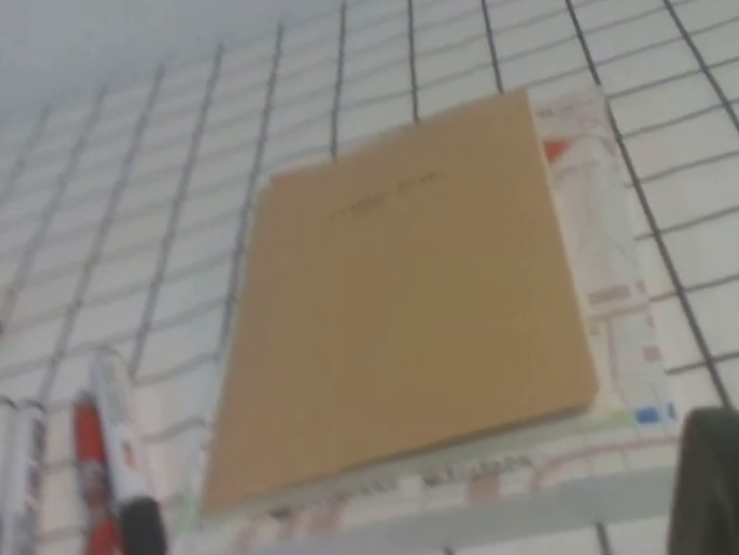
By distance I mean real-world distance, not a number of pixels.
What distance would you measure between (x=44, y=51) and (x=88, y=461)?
46.3cm

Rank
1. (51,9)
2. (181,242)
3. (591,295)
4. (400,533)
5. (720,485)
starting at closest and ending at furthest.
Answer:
(720,485), (400,533), (591,295), (181,242), (51,9)

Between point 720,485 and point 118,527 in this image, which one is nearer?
point 720,485

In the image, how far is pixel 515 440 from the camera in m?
0.331

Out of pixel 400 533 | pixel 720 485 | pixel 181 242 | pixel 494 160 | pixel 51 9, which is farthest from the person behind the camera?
pixel 51 9

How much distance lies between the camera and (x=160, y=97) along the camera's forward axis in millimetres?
753

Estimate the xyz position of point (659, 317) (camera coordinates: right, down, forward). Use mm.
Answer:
(104, 15, 384)

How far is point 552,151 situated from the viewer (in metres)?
0.466

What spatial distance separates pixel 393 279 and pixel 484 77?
0.215 meters

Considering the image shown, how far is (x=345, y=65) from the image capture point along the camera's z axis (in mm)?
673

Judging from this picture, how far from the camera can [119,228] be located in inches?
23.84

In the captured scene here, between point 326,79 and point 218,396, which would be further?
point 326,79

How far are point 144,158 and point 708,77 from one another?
0.347 metres

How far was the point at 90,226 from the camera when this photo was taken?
623 mm

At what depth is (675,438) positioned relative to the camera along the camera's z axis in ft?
1.033

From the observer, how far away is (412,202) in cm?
45.2

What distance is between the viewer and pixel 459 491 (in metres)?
0.329

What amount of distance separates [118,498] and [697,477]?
0.320 metres

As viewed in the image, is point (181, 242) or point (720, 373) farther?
point (181, 242)

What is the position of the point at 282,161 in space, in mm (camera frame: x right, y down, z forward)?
(-49, -65, 596)

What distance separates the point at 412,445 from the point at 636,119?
0.230m

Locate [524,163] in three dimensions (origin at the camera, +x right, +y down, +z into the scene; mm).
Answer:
(65, -48, 444)

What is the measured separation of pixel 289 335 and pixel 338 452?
7.6cm
